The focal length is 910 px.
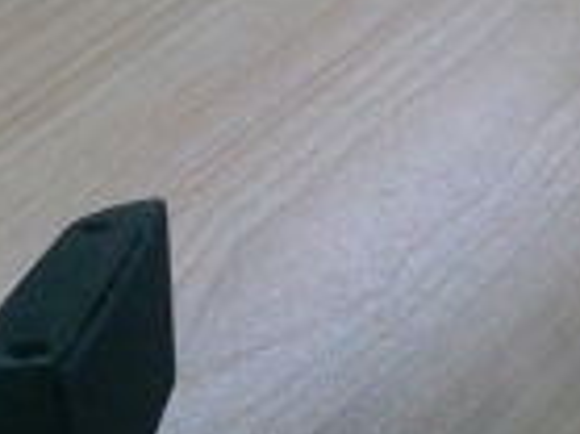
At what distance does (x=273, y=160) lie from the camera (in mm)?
152

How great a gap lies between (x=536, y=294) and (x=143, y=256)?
0.219 ft

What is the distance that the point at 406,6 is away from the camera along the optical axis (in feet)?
0.56

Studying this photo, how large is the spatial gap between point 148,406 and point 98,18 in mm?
103

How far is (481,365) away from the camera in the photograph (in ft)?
0.42

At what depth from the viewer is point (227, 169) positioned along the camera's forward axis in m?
0.15

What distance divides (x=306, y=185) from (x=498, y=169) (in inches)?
1.24

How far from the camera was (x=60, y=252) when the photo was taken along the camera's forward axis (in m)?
0.09

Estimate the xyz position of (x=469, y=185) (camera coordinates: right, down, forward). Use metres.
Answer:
(0.029, -0.005, 0.146)

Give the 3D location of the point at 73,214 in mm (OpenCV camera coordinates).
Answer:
(-35, 0, 149)

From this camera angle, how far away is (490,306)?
0.436 ft

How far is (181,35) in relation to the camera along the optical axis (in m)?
0.17

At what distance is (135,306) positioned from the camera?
0.289 feet

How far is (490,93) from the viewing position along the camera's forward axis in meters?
0.16

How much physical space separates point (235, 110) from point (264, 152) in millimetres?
11

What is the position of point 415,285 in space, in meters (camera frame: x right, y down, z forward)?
(0.019, 0.010, 0.136)
